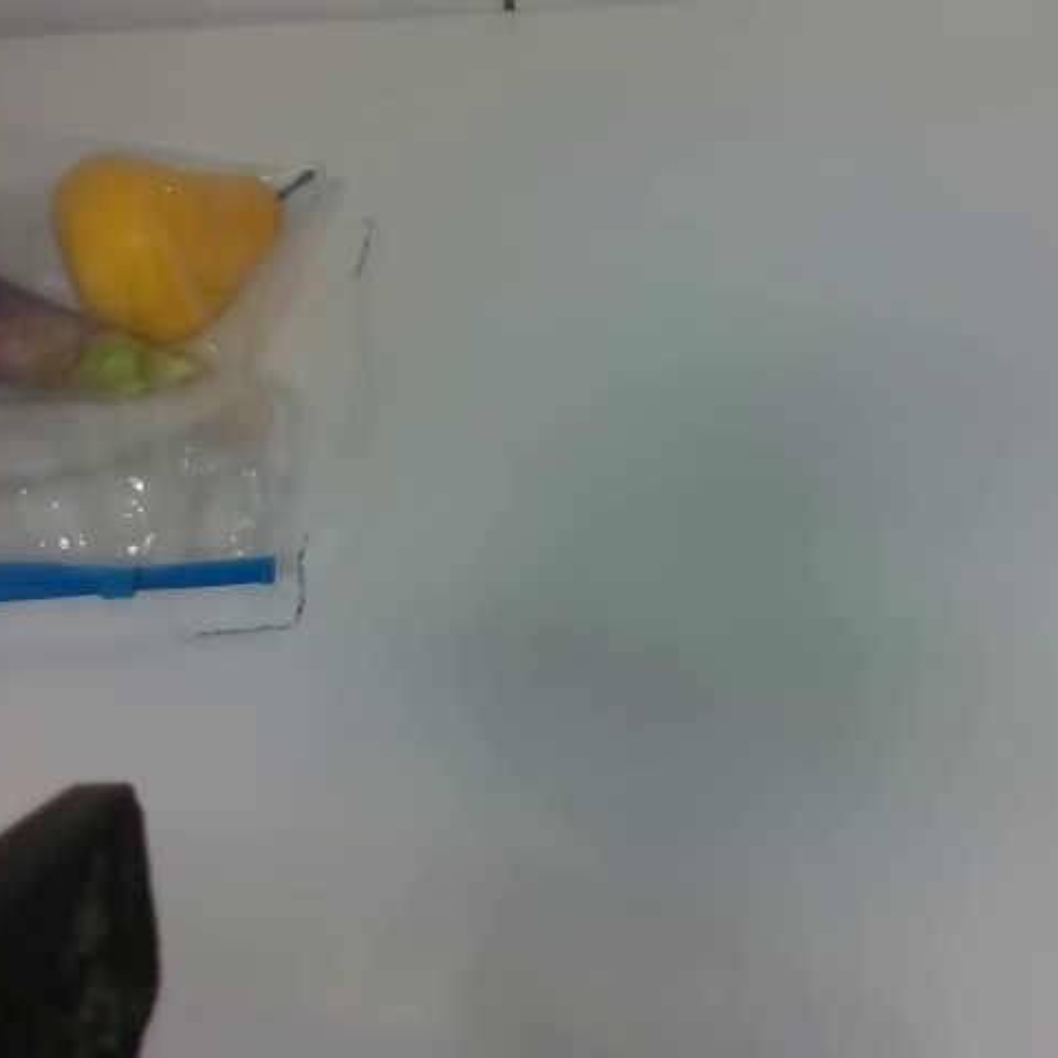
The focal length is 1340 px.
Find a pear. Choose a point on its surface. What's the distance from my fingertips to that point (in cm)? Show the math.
Where the fingertips would meet: at (640, 865), depth ≈ 12.0 cm
Pear: at (164, 241), depth ≈ 50.0 cm
Forward = object depth - fingertip depth = 50.0 - 12.0 = 38.0 cm
Right of the fingertips ≈ -16.8 cm
Down from the fingertips ≈ -13.7 cm
Total distance = √(forward² + right² + down²) = √(38.0² + (-16.8)² + (-13.7)²) = 43.7 cm
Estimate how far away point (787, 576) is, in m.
0.465
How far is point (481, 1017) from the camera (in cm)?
37.7
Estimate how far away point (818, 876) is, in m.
0.397
